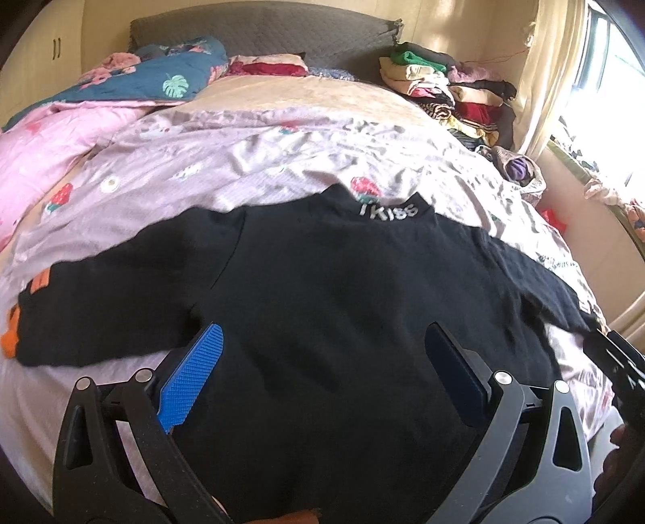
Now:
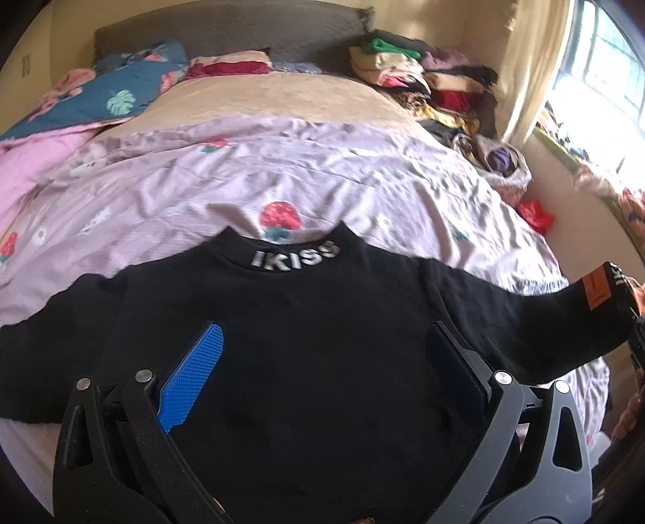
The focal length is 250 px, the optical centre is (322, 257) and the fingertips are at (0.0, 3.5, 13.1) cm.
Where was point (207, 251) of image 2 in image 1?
[324, 200]
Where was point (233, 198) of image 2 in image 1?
[325, 169]
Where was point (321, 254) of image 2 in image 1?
[406, 213]
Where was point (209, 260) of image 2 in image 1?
[326, 207]
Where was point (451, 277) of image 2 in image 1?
[493, 242]
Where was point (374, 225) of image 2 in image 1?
[434, 202]
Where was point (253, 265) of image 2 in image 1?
[361, 214]
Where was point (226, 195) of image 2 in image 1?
[318, 166]
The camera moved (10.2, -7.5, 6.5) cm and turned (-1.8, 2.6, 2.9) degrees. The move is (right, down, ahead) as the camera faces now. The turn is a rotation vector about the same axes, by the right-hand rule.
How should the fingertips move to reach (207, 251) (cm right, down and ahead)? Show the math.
Same point in image 1: (324, 200)
Lens distortion: too large to triangulate
Estimated depth ≈ 24.0 cm
Right of the camera ≈ -11.9 cm
Down from the camera ≈ -0.6 cm
Offset = (right, down, depth) - fingertips = (-11.9, -0.6, 24.0) - (0.0, 3.5, 13.1) = (-11.9, -4.1, 10.9) cm
Is that point where the fingertips would close? no
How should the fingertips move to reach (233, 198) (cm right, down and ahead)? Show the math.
Same point in image 1: (325, 169)
Lens distortion: too large to triangulate
Estimated depth ≈ 32.3 cm
Right of the camera ≈ -12.2 cm
Down from the camera ≈ -8.2 cm
Offset = (right, down, depth) - fingertips = (-12.2, -8.2, 32.3) - (0.0, 3.5, 13.1) = (-12.2, -11.7, 19.2) cm
Is that point where the fingertips would close? no
